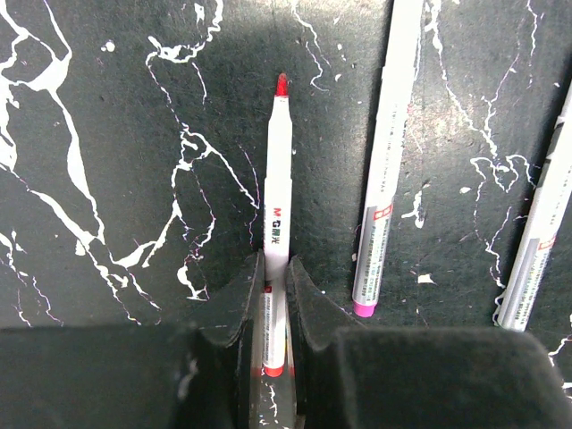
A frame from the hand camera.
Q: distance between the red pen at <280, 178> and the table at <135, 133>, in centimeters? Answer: roughly 5.5cm
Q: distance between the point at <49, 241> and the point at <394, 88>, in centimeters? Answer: roughly 14.8cm
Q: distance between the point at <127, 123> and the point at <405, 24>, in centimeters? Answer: roughly 9.8cm
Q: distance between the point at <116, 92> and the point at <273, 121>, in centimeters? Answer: roughly 5.5cm
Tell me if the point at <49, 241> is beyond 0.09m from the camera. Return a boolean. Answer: True
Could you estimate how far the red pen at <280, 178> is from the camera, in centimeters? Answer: The red pen at <280, 178> sits about 12.7cm away.
